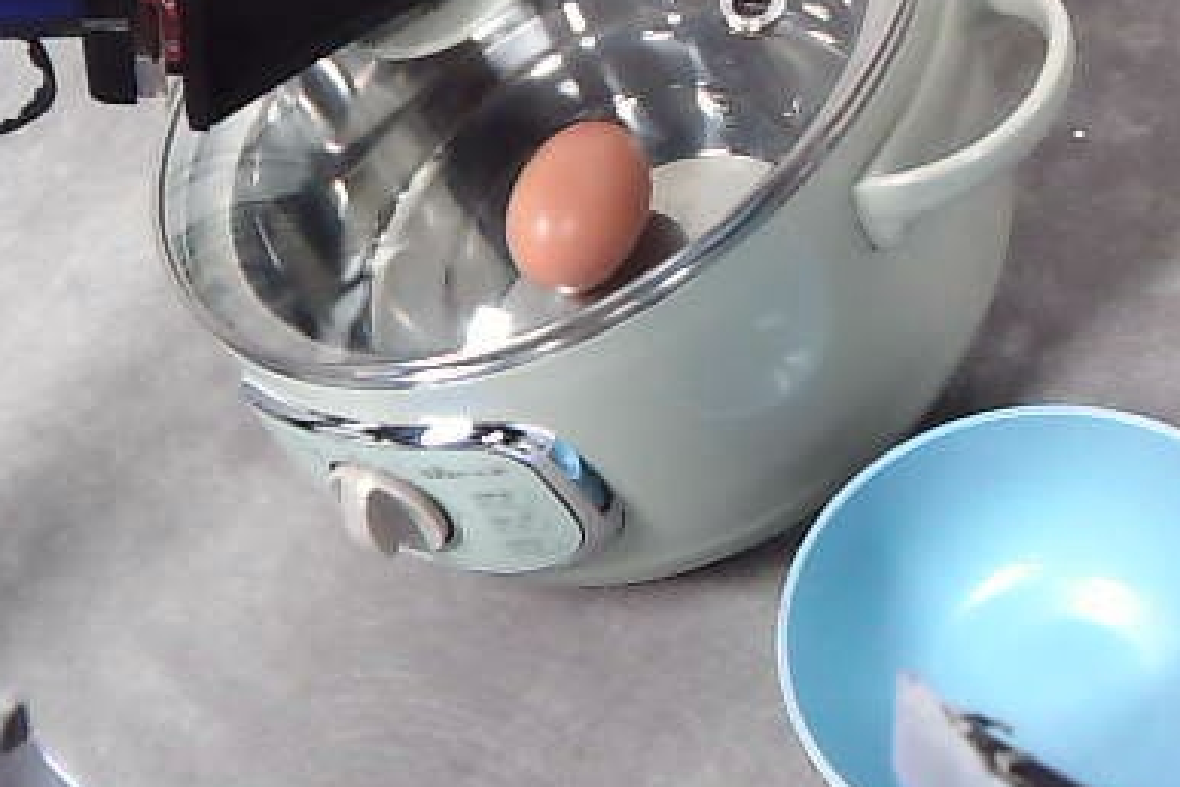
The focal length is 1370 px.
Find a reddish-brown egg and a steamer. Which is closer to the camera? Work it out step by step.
Reddish-brown egg: at (580, 205), depth ~ 42.1 cm
Steamer: at (760, 419), depth ~ 35.9 cm
Comparison: 35.9 < 42.1
Answer: steamer
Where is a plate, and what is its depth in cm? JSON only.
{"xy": [1053, 587], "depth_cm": 36.7}
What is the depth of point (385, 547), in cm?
39.0
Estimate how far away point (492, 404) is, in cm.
34.4
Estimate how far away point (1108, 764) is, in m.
0.34
